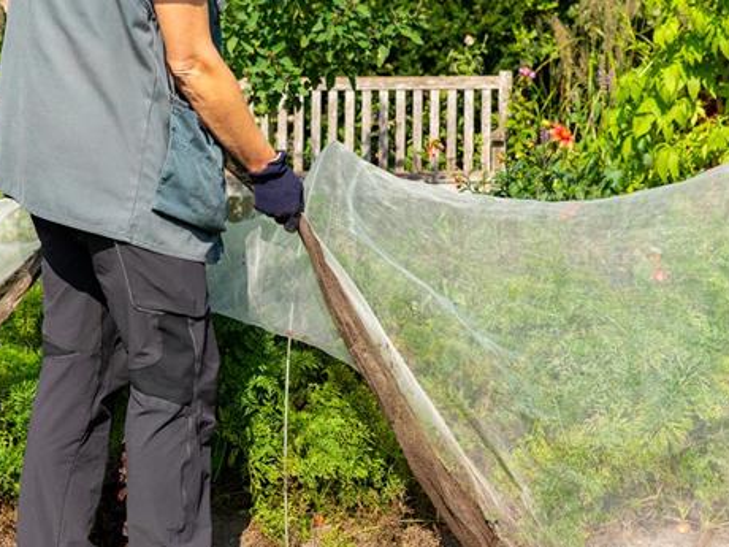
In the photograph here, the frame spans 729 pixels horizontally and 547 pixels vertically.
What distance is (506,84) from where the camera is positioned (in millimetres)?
8060

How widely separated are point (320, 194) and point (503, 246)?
468mm

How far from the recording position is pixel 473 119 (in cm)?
802

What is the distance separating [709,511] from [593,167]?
1.95m

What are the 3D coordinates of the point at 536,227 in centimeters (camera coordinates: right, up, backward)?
(42, 11, -333)

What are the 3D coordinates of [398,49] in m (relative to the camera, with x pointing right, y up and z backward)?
(0.23, 1.48, -9.11)

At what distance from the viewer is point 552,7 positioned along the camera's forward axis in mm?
9268

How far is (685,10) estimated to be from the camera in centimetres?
443

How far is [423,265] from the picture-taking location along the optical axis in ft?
10.8

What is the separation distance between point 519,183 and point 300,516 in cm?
146

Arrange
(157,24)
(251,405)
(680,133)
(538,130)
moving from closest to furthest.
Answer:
(157,24), (251,405), (680,133), (538,130)

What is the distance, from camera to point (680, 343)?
10.1 ft

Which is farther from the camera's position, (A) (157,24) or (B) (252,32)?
(B) (252,32)

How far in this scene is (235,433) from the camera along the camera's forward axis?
12.5ft

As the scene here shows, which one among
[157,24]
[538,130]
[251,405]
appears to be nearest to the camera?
[157,24]

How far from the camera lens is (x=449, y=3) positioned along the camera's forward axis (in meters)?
9.26

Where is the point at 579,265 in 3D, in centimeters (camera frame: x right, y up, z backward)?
(50, 2, -322)

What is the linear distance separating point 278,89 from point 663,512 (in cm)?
261

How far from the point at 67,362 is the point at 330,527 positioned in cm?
98

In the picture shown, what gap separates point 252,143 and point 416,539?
1385mm

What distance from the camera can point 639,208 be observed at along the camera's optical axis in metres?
3.30

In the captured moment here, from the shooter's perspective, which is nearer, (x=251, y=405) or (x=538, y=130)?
(x=251, y=405)

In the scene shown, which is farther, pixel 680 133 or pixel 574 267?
pixel 680 133
